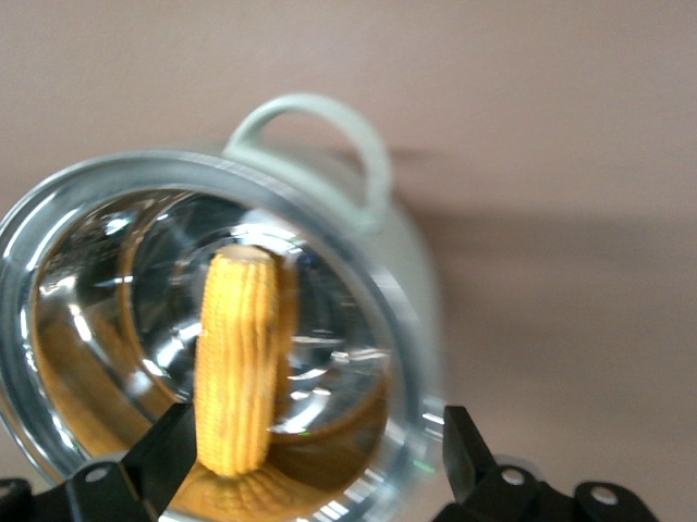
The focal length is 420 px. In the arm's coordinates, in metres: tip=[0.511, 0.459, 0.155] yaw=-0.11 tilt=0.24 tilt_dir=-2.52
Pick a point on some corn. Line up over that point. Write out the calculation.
Corn: at (237, 345)
Going straight down, the gripper lands at: (372, 284)
Error right in the picture ≈ -0.064 m
Error up in the picture ≈ -0.005 m
Picture right, in the arm's axes = (cos(yaw), sin(yaw)) = (cos(-0.11), sin(-0.11)) = (0.994, -0.110)
Picture up, in the arm's axes = (-sin(yaw), cos(yaw)) = (0.110, 0.994)
Move = error right × picture right + error up × picture up = -0.064 × (0.994, -0.110) + (-0.005) × (0.110, 0.994) = (-0.064, 0.002) m
New position = tip + move = (0.511, 0.459) + (-0.064, 0.002) = (0.447, 0.461) m
Length of the move = √((-0.064)² + 0.002²) = 0.064 m
Lined up already (within 0.02 m)? 0.064 ≥ 0.02, so no
